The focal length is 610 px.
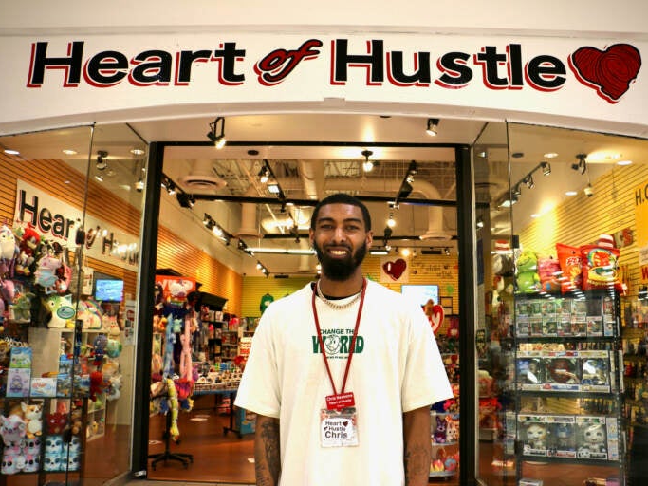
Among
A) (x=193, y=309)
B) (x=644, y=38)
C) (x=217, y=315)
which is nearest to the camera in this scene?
(x=644, y=38)

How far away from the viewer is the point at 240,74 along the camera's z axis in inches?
187

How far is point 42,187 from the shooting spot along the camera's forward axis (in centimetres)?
582

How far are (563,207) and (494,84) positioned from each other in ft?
9.34

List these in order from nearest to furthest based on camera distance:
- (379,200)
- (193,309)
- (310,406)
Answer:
(310,406)
(193,309)
(379,200)

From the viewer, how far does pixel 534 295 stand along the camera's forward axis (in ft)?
15.8

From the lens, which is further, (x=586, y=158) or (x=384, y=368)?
(x=586, y=158)

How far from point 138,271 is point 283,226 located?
1115 centimetres

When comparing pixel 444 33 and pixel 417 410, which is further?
pixel 444 33

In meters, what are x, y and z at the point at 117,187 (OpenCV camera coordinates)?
(-1.90, -0.51, 5.63)

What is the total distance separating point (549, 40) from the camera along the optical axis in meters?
4.74

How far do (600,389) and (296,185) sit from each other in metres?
8.86

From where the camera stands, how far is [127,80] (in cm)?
482

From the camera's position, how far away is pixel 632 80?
466 cm

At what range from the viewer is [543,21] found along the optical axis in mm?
4741

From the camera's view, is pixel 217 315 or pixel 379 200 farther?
pixel 217 315

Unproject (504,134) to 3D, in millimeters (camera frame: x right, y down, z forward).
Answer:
(1455, -877, 4864)

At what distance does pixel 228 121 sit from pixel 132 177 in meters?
1.08

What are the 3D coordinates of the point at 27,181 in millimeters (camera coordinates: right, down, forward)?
(-2747, -568, 5701)

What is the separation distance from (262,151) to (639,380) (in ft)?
14.2

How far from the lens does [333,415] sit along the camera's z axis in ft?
6.37

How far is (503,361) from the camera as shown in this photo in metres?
4.95

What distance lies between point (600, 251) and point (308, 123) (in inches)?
111
